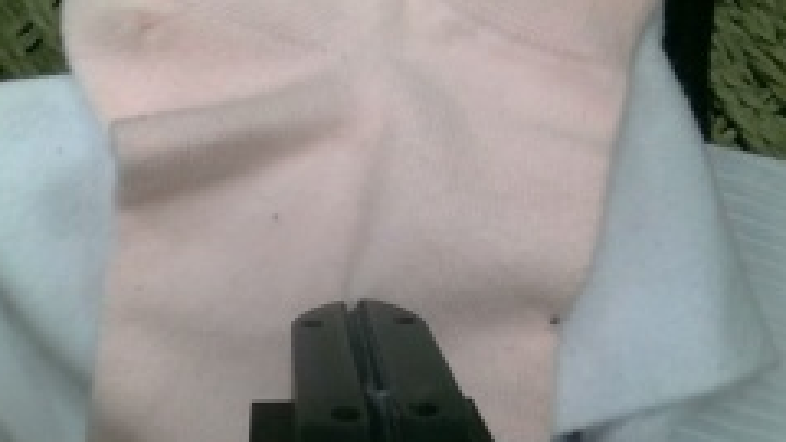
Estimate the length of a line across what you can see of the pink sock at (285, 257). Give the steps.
Physical span ≈ 7.9 cm
Endpoints: (116, 257), (587, 257)
Apparent span = 587 - 116 = 471 px
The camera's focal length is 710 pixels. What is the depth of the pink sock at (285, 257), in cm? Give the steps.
Distance from the camera = focal length * physical span / apparent span = 710 * 7.9 / 471 = 11.9 cm
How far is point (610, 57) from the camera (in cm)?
12.0
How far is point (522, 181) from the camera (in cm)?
12.0
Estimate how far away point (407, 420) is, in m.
0.079
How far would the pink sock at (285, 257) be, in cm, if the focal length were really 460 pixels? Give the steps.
Distance from the camera = focal length * physical span / apparent span = 460 * 7.9 / 471 = 7.7 cm
